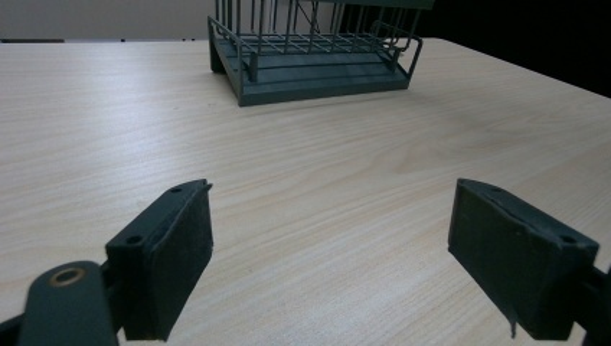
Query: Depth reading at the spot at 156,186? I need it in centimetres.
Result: From the look of it, the spot at 156,186 is 20.0 centimeters from the camera.
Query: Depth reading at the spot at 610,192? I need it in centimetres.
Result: From the look of it, the spot at 610,192 is 28.4 centimeters from the camera.
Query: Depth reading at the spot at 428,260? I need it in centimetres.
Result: From the look of it, the spot at 428,260 is 18.5 centimeters from the camera.
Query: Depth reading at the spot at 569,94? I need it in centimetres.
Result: From the look of it, the spot at 569,94 is 55.3 centimeters from the camera.
